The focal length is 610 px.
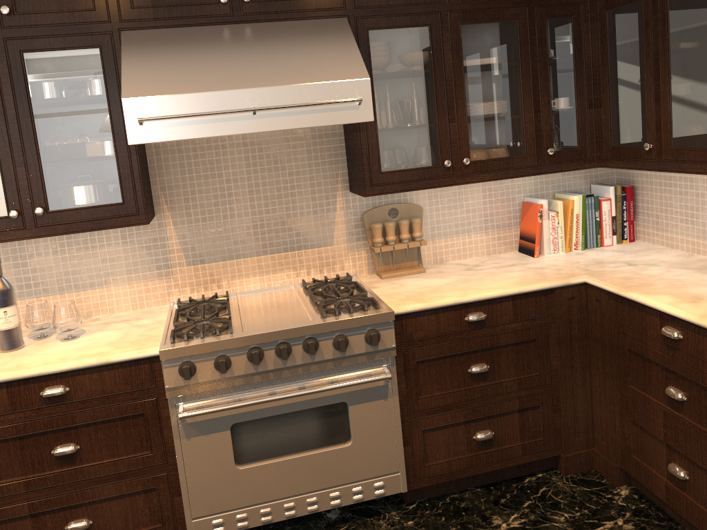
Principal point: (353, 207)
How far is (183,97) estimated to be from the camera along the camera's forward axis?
7.34 feet

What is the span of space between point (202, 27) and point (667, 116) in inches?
76.8

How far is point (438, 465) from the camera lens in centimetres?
263

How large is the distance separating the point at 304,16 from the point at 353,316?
128 centimetres

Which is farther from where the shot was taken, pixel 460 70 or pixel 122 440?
pixel 460 70

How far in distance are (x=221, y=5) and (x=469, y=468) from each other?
2.24 m

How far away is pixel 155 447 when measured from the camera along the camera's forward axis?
92.4 inches

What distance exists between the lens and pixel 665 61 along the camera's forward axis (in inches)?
98.1

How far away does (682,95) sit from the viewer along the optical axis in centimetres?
243

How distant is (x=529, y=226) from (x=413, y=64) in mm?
1061

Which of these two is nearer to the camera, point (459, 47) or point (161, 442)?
point (161, 442)

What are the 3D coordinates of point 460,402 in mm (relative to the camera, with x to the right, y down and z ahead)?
(463, 842, 2629)

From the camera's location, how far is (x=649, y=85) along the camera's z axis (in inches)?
102

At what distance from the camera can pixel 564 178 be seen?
3.29 metres

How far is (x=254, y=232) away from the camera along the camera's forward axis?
9.67 ft

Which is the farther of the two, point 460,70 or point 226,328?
point 460,70

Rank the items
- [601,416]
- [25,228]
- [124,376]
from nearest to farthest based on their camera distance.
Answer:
[124,376], [25,228], [601,416]

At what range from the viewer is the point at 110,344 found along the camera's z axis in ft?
7.85

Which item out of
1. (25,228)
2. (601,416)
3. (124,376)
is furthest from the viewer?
(601,416)

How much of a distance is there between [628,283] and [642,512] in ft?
3.03

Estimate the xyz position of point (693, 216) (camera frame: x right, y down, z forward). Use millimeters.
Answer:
(1587, 42, 2845)

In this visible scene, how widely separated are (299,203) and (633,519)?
195 centimetres

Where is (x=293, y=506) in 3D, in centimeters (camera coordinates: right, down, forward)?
(-25, 121, 247)
